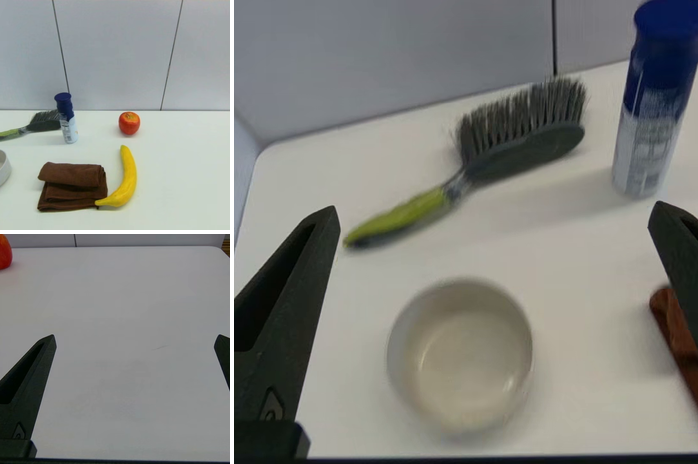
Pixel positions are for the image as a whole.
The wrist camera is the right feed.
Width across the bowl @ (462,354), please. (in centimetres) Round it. approximately 11 cm
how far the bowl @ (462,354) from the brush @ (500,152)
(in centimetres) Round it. approximately 20 cm
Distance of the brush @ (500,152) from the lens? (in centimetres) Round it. approximately 43 cm
